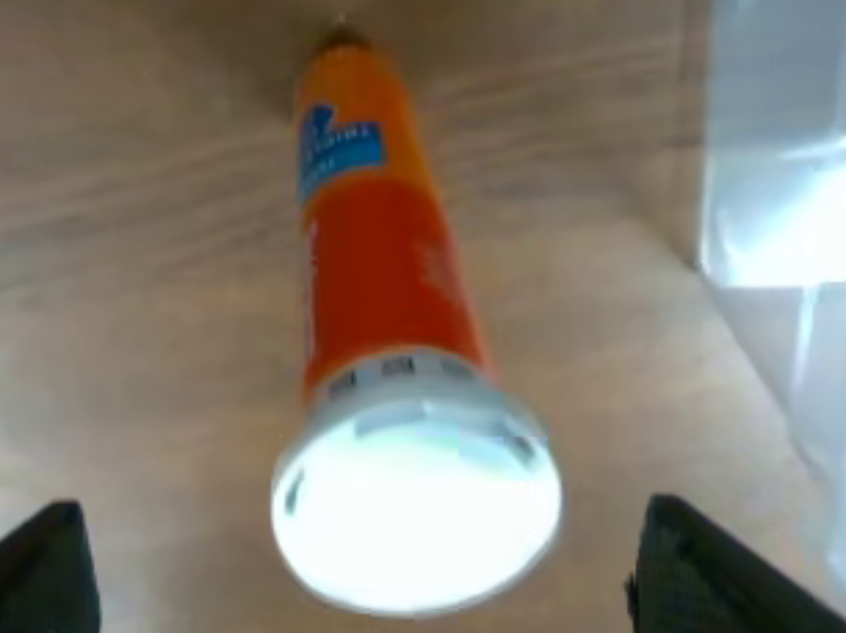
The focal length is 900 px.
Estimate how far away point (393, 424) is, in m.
0.105
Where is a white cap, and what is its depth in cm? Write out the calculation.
Location: (416, 479)
Endpoints: (275, 520), (556, 474)
Span in the image = √((556 − 275)² + (520 − 474)²) = 285 px
Physical span ≈ 3.5 cm
Depth = focal length × physical span / span in the image = 900 × 3.5 / 285 = 11.1 cm
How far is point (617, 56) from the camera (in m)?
0.225
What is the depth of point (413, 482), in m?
0.108
